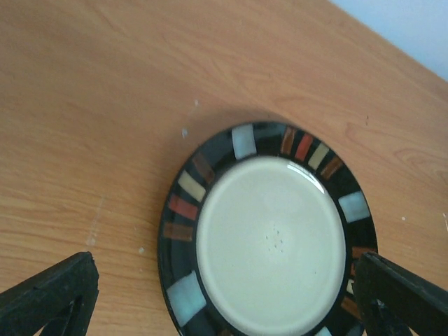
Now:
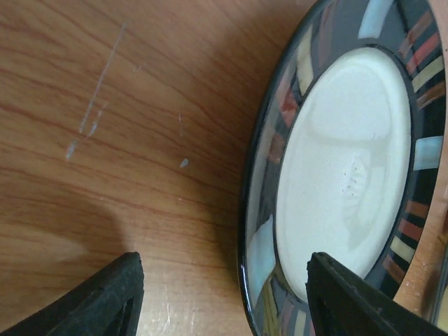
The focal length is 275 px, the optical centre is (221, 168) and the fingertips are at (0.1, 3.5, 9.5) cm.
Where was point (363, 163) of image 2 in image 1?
[285, 227]
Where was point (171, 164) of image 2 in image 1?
[133, 252]
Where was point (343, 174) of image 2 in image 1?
[265, 239]
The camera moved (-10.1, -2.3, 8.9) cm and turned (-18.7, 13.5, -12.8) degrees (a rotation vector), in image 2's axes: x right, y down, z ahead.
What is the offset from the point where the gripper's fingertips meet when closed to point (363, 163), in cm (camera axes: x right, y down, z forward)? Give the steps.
In image 1: (285, 227)
Lens distortion: small
Corrected for the turn = (285, 227) rotated by (18.7, -13.5, 12.8) degrees = (214, 141)
Parallax in x = 214 − 363 = -149 px
Pixels from centre = 214 − 221 = -7 px
Depth = (focal length × move right − pixels from centre × move ahead) / parallax = (275 × (-10.1) − (-7) × 8.9) / (-149) = (-2777.5 − (-62.3)) / (-149) = -2715.2 / (-149) = 18.2 cm
Right of the camera = (x − centre x) × depth / focal length = (363 − 221) × 18.2 / 275 = 9.4 cm
Down from the camera = (y − centre y) × depth / focal length = (163 − 168) × 18.2 / 275 = -0.3 cm
Offset = (right, down, depth) − fingertips = (9.4, -0.3, 18.2) − (0.1, 3.5, 9.5) = (9.3, -3.8, 8.7) cm
Between the fingers? no
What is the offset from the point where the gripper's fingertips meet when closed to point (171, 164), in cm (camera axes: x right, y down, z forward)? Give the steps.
In image 1: (133, 252)
Lens distortion: small
Corrected for the turn = (133, 252) rotated by (18.7, -13.5, 12.8) degrees = (51, 134)
Parallax in x = 51 − 171 = -120 px
Pixels from centre = 51 − 221 = -170 px
Depth = (focal length × move right − pixels from centre × move ahead) / parallax = (275 × (-10.1) − (-170) × 8.9) / (-120) = (-2777.5 − (-1513)) / (-120) = -1264.5 / (-120) = 10.5 cm
Right of the camera = (x − centre x) × depth / focal length = (171 − 221) × 10.5 / 275 = -1.9 cm
Down from the camera = (y − centre y) × depth / focal length = (164 − 168) × 10.5 / 275 = -0.2 cm
Offset = (right, down, depth) − fingertips = (-1.9, -0.2, 10.5) − (0.1, 3.5, 9.5) = (-2.0, -3.7, 1.0) cm
Between the fingers? no
